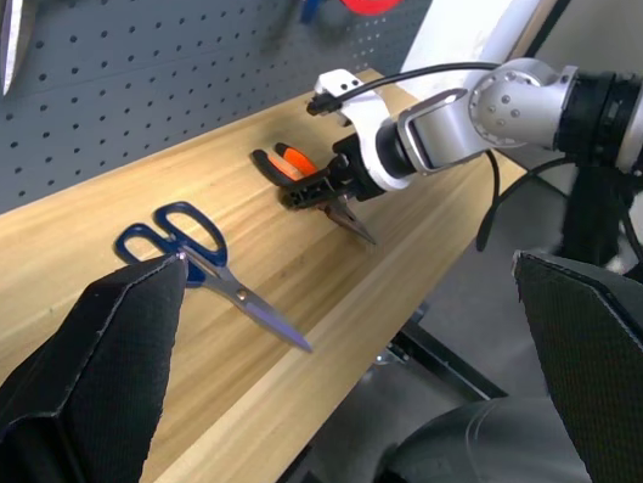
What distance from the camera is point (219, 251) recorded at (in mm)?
399

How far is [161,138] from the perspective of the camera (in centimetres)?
45.4

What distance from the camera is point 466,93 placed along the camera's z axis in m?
0.356

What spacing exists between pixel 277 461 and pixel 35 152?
284 mm

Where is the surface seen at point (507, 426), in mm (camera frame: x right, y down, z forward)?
(171, 171, 451)

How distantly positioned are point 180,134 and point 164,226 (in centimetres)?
12.3

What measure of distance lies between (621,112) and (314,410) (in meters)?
0.280

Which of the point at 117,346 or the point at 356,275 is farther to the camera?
the point at 356,275

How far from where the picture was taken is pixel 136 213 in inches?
16.04

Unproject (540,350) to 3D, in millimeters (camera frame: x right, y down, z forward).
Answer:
(43, 22, 96)

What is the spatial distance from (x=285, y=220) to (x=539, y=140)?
228mm

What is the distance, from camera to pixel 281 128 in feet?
1.808

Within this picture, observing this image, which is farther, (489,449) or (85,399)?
(489,449)

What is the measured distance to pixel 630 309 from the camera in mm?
73

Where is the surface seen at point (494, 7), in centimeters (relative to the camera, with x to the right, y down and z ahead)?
(28.5, -38.6, 78.5)

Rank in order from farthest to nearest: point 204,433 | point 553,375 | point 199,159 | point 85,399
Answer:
point 199,159, point 204,433, point 553,375, point 85,399

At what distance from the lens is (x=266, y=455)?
310 millimetres

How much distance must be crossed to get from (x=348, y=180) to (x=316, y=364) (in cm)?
16.3

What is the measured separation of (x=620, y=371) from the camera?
0.071m

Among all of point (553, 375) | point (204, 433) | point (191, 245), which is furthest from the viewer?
point (191, 245)

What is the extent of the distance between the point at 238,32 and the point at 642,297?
0.437m

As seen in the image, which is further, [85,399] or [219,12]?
[219,12]

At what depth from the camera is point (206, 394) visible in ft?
1.058
